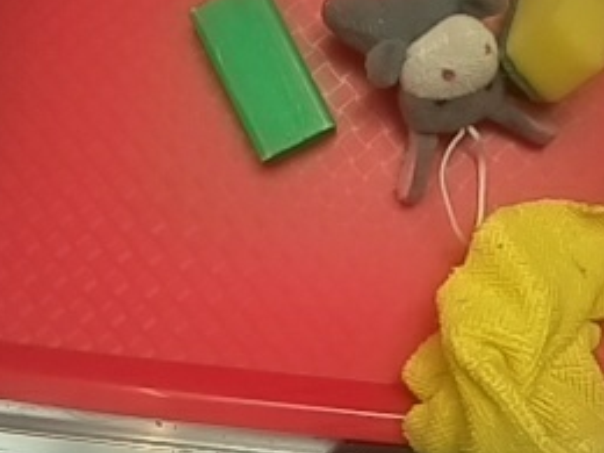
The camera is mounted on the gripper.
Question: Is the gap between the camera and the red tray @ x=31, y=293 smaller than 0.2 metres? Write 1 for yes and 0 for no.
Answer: 0

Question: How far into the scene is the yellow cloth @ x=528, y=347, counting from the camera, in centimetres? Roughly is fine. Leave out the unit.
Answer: 22

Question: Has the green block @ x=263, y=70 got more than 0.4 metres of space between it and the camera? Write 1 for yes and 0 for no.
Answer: 0

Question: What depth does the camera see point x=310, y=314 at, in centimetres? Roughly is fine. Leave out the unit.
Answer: 28

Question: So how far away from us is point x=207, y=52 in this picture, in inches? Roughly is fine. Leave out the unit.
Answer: 11

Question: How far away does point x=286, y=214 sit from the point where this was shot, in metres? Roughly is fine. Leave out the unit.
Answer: 0.28

